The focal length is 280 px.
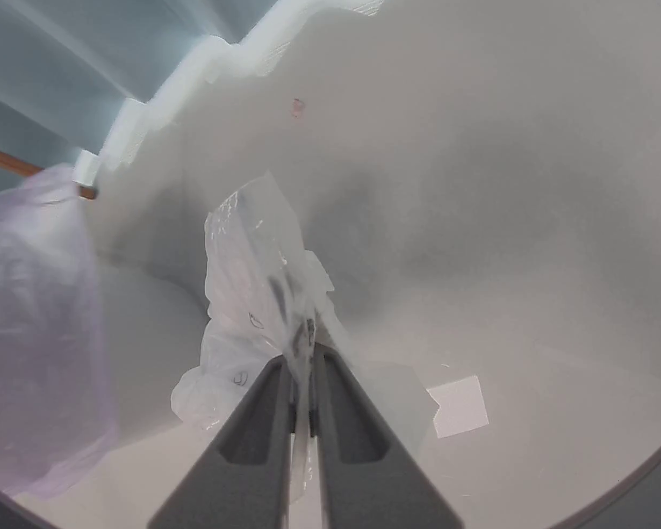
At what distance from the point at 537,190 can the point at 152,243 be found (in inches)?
19.25

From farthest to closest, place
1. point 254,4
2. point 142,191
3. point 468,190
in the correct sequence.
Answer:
point 142,191 > point 254,4 > point 468,190

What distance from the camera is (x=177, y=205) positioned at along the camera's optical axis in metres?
0.37

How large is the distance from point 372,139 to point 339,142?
0.127 ft

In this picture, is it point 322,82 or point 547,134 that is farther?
point 322,82

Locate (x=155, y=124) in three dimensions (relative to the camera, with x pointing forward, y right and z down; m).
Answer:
(0.438, -0.344, -0.264)

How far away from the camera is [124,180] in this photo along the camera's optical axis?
1.451ft

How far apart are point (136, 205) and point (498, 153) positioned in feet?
1.74

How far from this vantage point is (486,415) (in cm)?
21.2

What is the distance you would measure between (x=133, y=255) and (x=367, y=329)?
381 millimetres

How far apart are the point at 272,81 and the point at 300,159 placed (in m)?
0.16

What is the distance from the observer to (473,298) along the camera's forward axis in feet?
0.75

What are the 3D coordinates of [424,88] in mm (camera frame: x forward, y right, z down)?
(267, 110, -192)

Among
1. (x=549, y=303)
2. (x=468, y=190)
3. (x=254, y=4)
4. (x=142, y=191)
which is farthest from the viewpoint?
(x=142, y=191)

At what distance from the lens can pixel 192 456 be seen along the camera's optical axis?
0.31 m

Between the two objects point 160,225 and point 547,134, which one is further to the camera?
point 160,225

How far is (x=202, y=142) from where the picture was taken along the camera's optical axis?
0.38 m

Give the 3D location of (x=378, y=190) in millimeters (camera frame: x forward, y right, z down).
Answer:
(271, 49, -73)

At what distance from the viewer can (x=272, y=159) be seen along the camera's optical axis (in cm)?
32.2

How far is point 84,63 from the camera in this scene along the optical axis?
30.6 centimetres

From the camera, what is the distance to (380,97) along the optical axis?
0.930ft

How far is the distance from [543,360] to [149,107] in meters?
0.75
